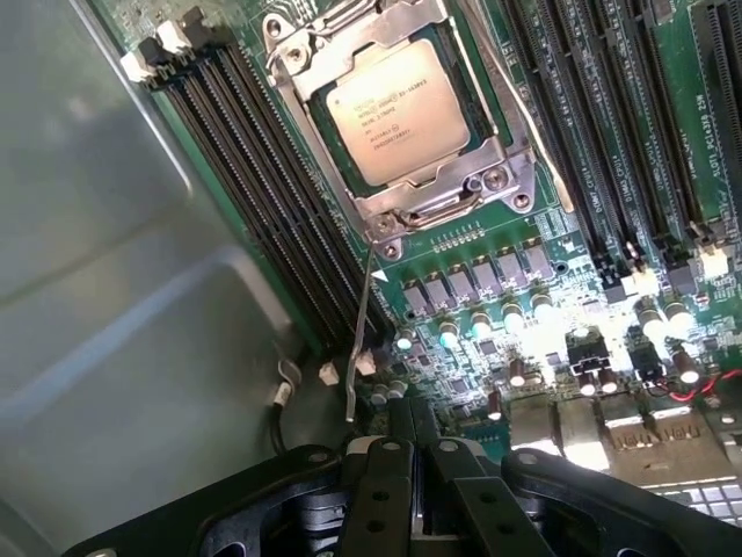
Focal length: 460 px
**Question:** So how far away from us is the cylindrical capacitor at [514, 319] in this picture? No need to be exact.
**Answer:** approximately 19 cm

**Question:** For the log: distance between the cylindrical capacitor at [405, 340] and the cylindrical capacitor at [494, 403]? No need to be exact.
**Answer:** approximately 5 cm

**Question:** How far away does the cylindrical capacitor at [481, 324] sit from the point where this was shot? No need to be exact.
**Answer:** approximately 19 cm

